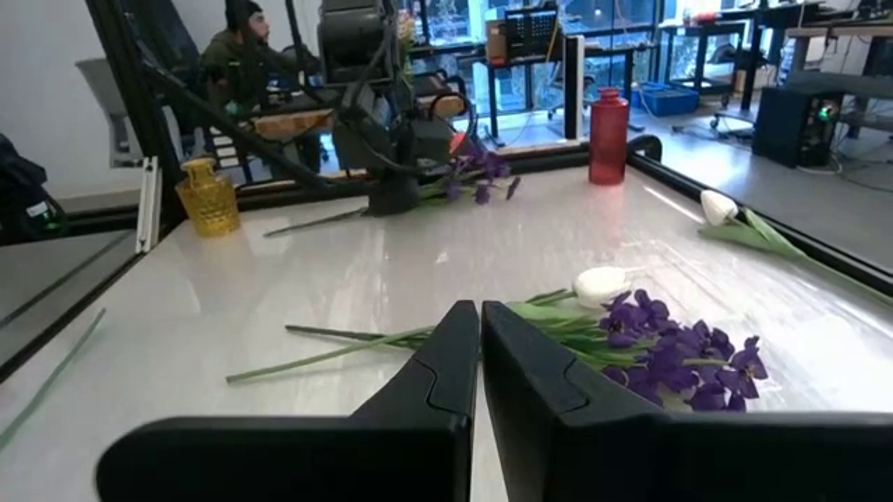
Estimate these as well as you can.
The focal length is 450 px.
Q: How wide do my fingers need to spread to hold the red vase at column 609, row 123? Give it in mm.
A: 46 millimeters
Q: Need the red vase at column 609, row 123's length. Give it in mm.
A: 132 millimeters
